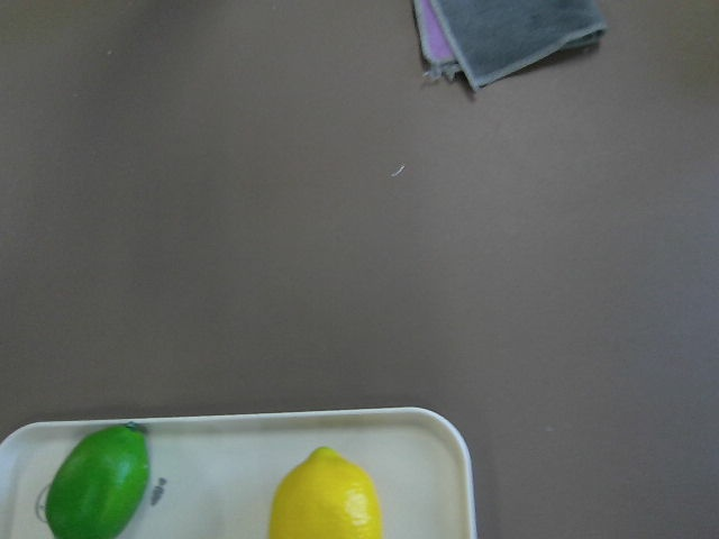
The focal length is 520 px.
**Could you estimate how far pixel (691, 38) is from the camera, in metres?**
0.376 m

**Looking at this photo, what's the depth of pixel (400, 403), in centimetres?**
32.6 cm

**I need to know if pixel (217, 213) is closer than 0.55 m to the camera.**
yep

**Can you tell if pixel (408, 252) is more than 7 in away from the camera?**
yep

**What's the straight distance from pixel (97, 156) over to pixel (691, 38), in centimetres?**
45.2 cm

